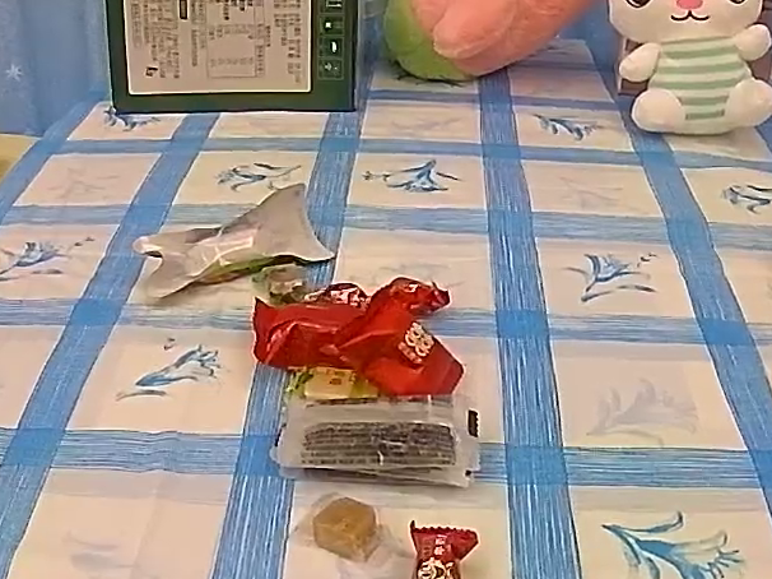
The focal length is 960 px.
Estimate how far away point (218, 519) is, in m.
0.383
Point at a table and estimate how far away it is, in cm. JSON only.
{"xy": [629, 325], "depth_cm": 52.0}
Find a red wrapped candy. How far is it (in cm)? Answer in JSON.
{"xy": [438, 570], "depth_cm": 35.2}
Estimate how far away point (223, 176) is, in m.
0.619
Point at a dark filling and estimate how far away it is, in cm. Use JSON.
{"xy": [381, 447], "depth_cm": 40.0}
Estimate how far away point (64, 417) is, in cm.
42.2
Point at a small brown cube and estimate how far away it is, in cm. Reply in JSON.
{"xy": [343, 529], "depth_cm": 37.1}
